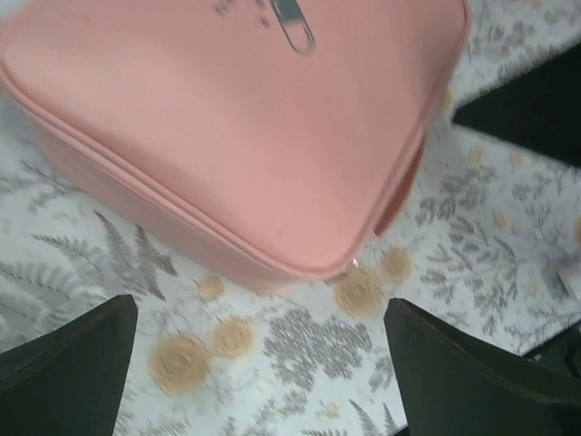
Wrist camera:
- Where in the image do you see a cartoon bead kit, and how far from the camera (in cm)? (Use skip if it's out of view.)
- skip
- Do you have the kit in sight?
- Yes
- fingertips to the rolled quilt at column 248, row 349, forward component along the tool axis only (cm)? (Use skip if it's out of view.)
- skip
